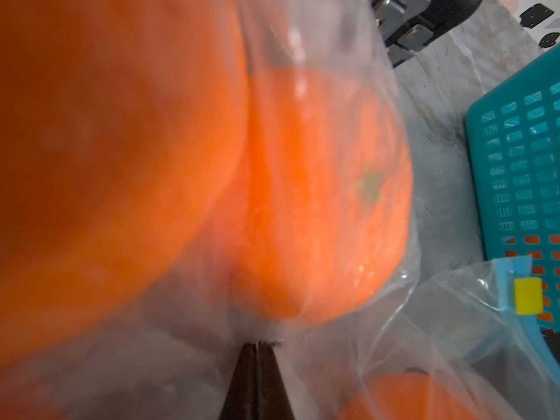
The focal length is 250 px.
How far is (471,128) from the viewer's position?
23.0 centimetres

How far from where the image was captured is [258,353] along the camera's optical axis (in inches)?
3.30

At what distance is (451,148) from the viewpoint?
216 mm

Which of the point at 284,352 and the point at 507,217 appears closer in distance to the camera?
the point at 284,352

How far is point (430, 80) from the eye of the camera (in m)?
0.21

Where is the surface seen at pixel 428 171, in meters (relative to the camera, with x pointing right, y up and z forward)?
(0.107, 0.026, 0.191)

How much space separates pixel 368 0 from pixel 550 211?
0.637 feet

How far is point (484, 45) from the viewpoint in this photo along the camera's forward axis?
0.29m

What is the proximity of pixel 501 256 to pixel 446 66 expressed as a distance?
0.507 ft

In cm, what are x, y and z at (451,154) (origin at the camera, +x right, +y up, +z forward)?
(13.7, 4.2, 21.5)

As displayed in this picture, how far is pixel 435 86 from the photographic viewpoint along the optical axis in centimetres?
21.3

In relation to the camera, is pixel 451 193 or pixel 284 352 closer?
pixel 284 352

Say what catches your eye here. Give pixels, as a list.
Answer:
- orange (322, 198)

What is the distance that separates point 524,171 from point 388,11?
0.18 meters

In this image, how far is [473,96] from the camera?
0.835 ft

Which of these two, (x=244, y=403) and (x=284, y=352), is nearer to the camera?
(x=244, y=403)

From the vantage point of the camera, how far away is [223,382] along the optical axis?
3.45 inches

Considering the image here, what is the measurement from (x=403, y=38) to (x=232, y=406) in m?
0.14
